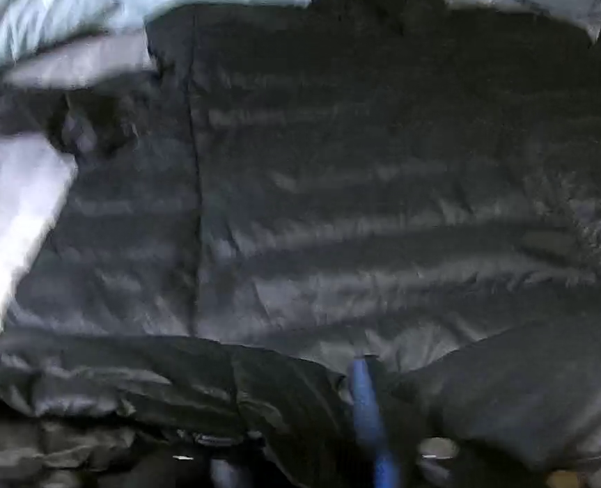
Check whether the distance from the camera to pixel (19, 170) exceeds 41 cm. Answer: No
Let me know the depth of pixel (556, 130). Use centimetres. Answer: Around 23.7 cm.
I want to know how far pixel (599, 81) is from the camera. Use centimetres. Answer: 28.8 cm.
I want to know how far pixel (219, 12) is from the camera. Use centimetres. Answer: About 38.0 cm.
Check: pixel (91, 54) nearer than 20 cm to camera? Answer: No
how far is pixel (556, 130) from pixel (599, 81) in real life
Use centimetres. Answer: Close to 12.8 cm.
